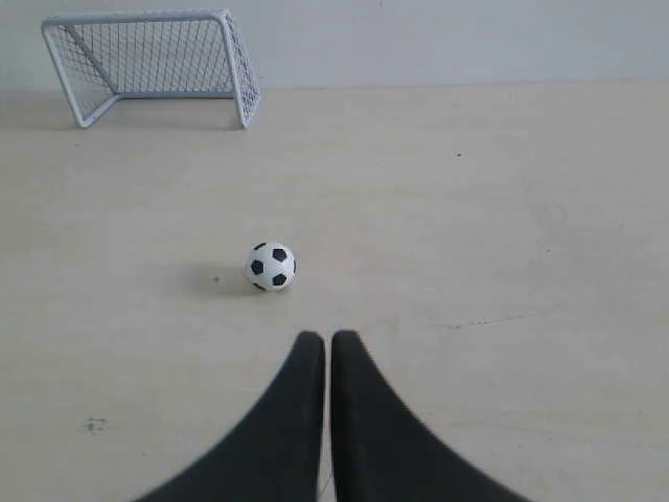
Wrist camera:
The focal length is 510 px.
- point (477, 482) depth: 6.4 cm
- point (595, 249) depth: 39.4 cm
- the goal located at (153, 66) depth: 65.0 cm
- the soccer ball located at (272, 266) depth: 35.4 cm
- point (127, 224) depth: 45.9 cm
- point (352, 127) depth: 58.0 cm
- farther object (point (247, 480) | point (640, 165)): Point (640, 165)
